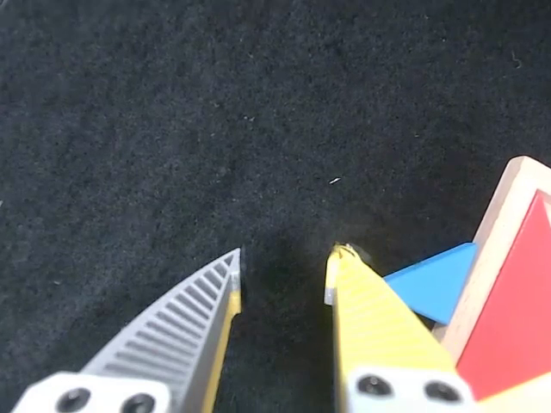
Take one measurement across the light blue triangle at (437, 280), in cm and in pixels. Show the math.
True size ≈ 2.3 cm
Edge pixels: (428, 258), (452, 314)
Size in pixels = √((452 − 428)² + (314 − 258)²) = 61 px
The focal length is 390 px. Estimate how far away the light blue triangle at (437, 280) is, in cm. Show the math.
Depth = focal length × true size ÷ size in pixels = 390 × 2.3 ÷ 61 = 14.7 cm
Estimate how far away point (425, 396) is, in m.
0.075
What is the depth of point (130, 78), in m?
0.146
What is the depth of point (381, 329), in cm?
9.8
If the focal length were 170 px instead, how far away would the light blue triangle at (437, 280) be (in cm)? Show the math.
Depth = focal length × true size ÷ size in pixels = 170 × 2.3 ÷ 61 = 6.4 cm
